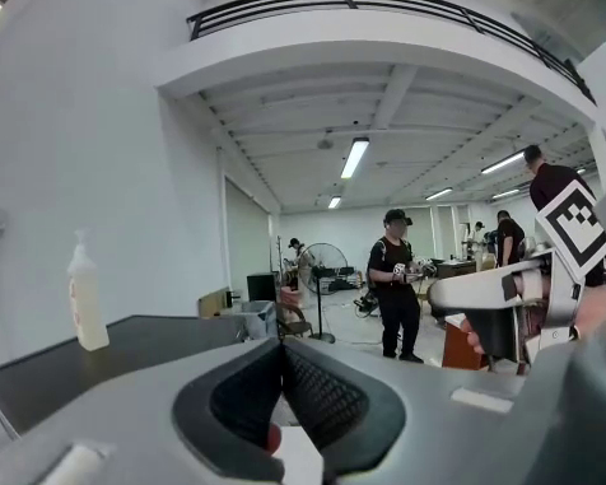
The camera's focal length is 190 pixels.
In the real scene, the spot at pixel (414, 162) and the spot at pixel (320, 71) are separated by 9.6 ft, point to point.
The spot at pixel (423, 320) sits 9.7 ft from the camera.
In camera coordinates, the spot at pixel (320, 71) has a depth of 4.6 ft.
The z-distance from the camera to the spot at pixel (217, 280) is 6.1 ft.
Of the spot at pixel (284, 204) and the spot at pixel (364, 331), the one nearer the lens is the spot at pixel (364, 331).
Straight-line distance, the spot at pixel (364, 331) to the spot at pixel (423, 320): 3.8 ft.
